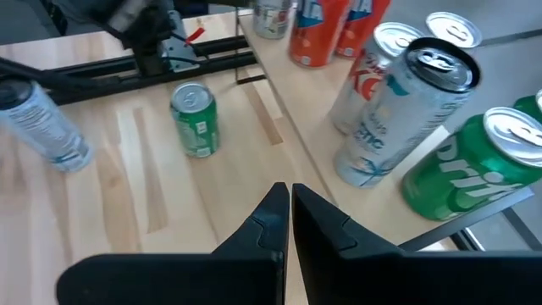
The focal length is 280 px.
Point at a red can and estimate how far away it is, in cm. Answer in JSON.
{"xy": [320, 13], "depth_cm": 32.0}
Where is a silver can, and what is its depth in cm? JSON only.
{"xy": [432, 80], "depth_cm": 17.9}
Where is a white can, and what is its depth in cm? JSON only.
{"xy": [394, 34], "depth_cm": 25.8}
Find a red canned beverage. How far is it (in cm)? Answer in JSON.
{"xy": [360, 20], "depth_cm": 35.6}
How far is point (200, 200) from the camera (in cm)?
42.9
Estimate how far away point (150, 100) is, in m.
0.516
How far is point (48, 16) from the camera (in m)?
1.298
